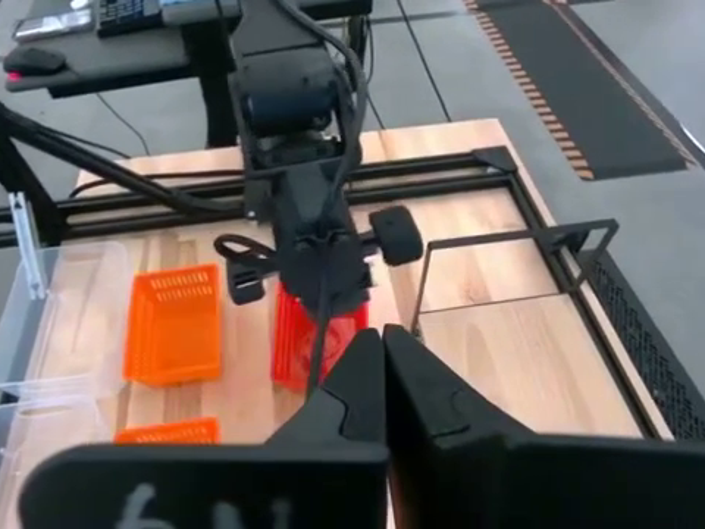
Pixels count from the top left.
Question: Point 617,150 is how far from the camera?
Answer: 2.16 metres.

Question: What distance is point 702,326 from the camera at?
Answer: 1.61 metres.

Question: Compute the depth of point 118,113 in camera coordinates.
Answer: 2.22 metres.

Question: Compared with point 78,77, is point 153,130 farther from the camera?
Answer: Yes.

Question: What is the depth value of point 347,85?
Answer: 0.34 metres.

Question: 0.3 metres — is point 56,219 closer than that to the camera?
Answer: No.

